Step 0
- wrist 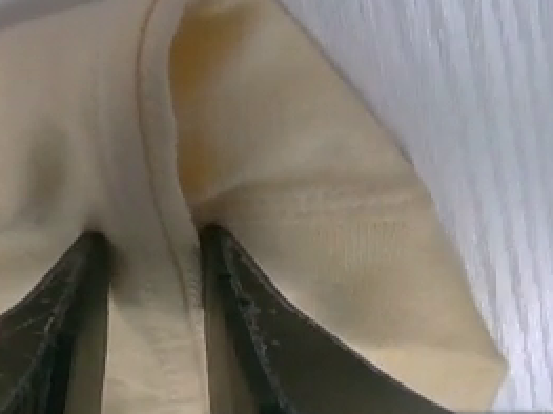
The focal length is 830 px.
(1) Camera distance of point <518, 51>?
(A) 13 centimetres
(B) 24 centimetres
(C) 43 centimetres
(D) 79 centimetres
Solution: (A) 13 centimetres
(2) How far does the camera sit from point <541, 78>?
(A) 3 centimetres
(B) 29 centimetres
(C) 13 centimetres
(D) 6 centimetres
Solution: (C) 13 centimetres
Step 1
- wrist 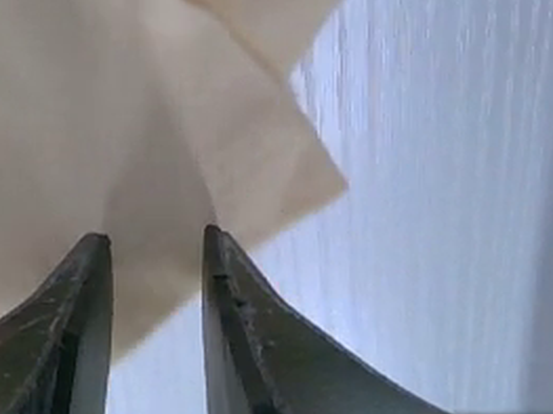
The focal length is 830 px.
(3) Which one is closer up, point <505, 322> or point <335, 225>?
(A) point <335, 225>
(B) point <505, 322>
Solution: (A) point <335, 225>
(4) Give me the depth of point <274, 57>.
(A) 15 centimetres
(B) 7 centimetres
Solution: (A) 15 centimetres
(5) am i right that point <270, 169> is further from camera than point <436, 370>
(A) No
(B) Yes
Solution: (A) No
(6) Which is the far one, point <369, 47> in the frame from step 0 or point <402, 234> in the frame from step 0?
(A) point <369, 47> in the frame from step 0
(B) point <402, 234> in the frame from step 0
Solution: (B) point <402, 234> in the frame from step 0
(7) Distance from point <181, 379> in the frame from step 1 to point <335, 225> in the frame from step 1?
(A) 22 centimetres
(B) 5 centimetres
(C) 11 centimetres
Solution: (B) 5 centimetres
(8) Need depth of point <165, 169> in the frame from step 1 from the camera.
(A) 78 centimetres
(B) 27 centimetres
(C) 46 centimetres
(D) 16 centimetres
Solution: (D) 16 centimetres
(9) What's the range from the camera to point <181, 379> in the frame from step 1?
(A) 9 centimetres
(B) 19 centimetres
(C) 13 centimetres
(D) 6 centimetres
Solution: (B) 19 centimetres
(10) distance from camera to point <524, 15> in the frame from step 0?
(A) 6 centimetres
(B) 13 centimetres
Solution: (B) 13 centimetres
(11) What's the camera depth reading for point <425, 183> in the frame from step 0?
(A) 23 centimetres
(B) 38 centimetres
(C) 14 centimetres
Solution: (C) 14 centimetres
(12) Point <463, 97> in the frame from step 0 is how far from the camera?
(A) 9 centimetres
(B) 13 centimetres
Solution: (B) 13 centimetres
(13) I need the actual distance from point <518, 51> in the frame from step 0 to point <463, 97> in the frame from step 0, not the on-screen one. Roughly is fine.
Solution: 1 centimetre
